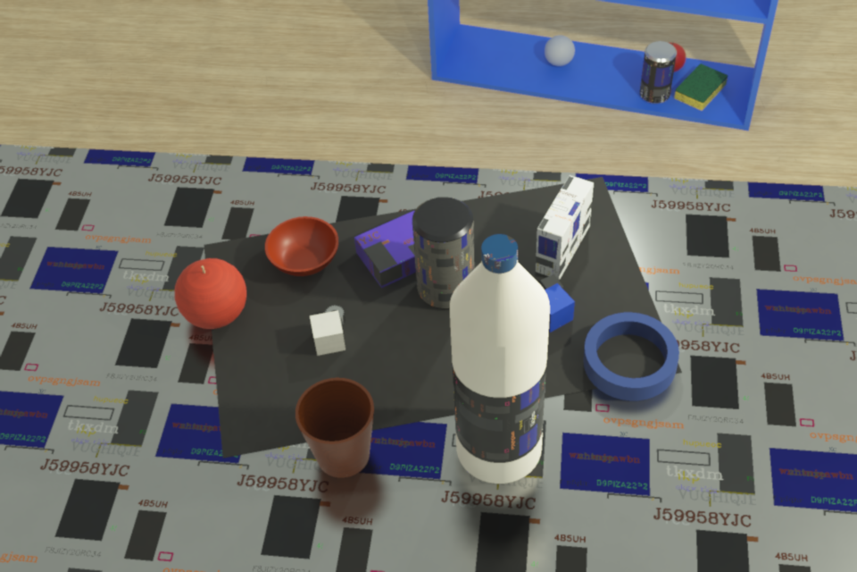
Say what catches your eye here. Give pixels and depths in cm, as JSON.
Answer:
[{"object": "can", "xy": [442, 248], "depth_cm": 123.5}, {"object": "cup", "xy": [335, 421], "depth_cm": 120.1}]

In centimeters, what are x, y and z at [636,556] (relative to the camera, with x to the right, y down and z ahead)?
(20.1, 26.0, 111.7)

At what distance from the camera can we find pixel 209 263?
1284mm

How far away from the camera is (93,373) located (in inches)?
50.59

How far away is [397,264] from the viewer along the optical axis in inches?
52.29

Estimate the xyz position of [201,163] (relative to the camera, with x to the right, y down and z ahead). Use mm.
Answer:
(-292, -158, 1490)

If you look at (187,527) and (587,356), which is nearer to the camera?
(187,527)

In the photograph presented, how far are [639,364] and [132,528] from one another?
0.56m

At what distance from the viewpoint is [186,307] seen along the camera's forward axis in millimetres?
1271

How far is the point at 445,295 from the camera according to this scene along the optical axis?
51.00 inches

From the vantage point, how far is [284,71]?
2.63 metres

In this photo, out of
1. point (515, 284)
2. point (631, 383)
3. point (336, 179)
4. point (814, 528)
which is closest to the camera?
point (515, 284)

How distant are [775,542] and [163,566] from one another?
1.950 ft

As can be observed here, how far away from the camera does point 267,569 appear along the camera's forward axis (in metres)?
1.12

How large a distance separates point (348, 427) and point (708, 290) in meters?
0.44

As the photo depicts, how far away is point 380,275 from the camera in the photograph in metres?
1.33

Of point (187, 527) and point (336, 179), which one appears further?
point (336, 179)

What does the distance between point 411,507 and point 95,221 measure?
22.31 inches
